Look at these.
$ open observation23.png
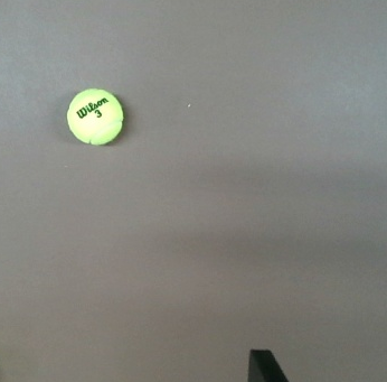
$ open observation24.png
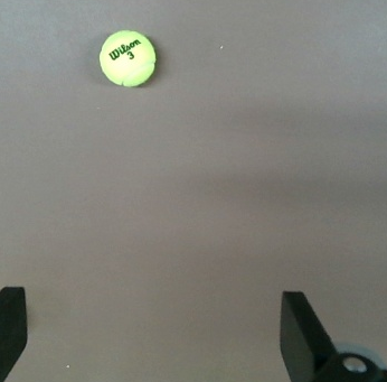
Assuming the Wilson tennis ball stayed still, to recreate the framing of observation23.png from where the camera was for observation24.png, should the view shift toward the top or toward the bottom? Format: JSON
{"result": "toward the top"}
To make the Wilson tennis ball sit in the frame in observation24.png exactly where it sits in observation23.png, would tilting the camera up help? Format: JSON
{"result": "yes"}
